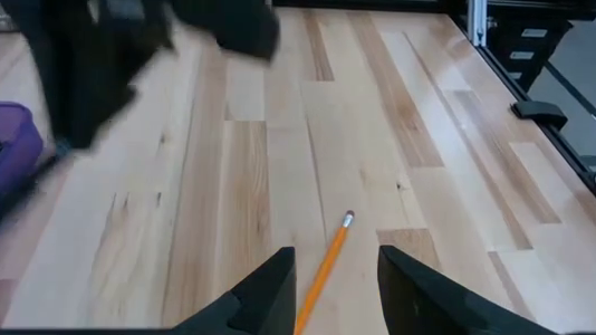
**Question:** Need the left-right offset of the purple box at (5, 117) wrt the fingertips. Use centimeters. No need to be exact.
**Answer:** That's 28 centimeters to the left.

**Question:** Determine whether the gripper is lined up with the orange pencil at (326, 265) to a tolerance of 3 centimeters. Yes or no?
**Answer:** No.

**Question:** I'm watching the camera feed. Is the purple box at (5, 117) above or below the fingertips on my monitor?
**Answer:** In the image, the purple box at (5, 117) is above the fingertips.

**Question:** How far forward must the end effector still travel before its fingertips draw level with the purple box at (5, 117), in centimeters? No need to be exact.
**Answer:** 22 centimeters forward.

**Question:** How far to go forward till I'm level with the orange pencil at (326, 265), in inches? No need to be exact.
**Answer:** Approximately 6 inches.

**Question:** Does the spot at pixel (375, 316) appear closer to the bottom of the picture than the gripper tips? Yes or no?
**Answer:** Yes.

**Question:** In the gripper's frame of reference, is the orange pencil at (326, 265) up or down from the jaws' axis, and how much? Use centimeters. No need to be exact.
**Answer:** It's 9 centimeters down in the gripper's frame.

